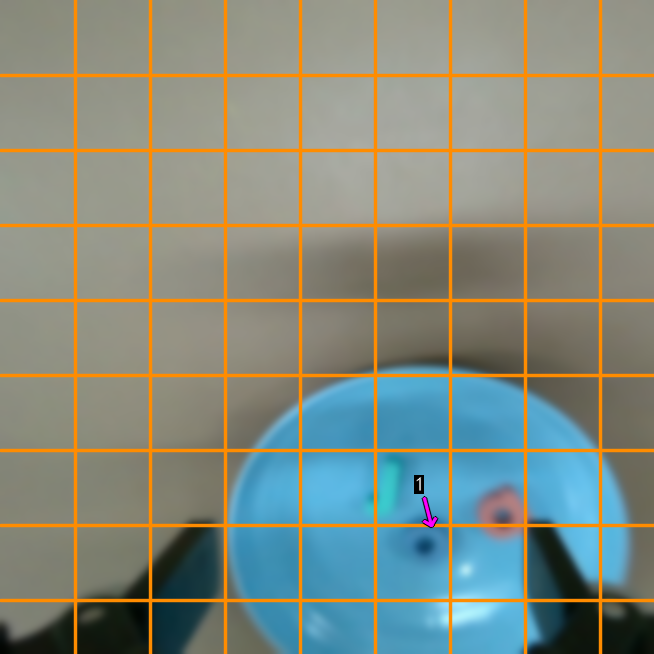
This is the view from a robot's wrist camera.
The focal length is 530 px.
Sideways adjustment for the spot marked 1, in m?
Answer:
0.023m right.
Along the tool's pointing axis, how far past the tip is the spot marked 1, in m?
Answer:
About 0.106m.
